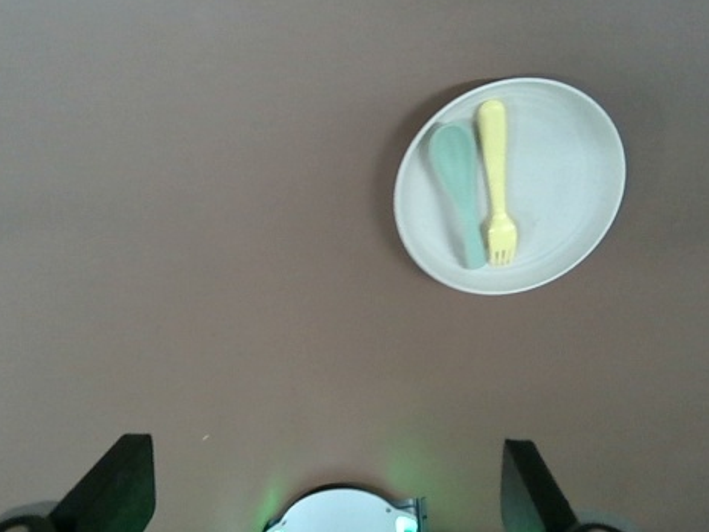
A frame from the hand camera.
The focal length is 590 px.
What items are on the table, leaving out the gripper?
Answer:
a plate, a spoon and a fork
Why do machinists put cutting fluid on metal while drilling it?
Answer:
It cools and lubricates the drill bit so that it cuts better and lasts longer.
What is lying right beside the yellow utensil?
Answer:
A teal spoon is lying next to it.
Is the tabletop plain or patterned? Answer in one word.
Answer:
Plain
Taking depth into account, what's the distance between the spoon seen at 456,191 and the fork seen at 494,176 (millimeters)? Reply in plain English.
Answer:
Around 37 mm.
